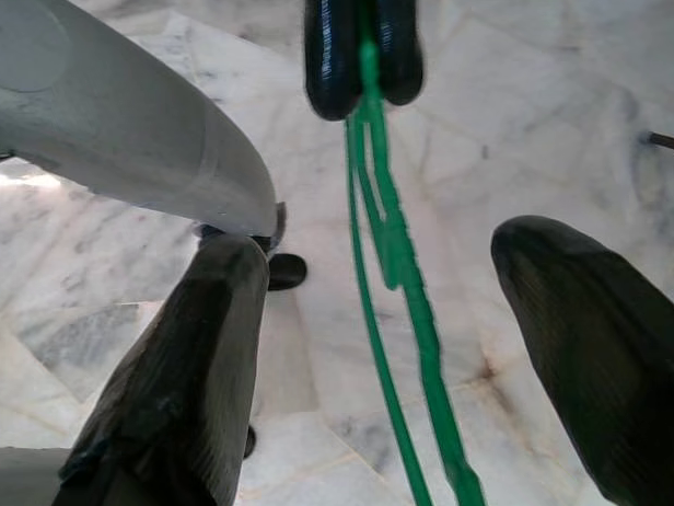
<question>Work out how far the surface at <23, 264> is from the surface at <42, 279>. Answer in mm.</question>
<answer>52</answer>
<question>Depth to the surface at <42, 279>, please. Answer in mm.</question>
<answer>824</answer>
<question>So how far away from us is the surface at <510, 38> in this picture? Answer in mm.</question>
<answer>1035</answer>
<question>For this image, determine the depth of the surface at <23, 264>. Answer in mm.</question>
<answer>833</answer>
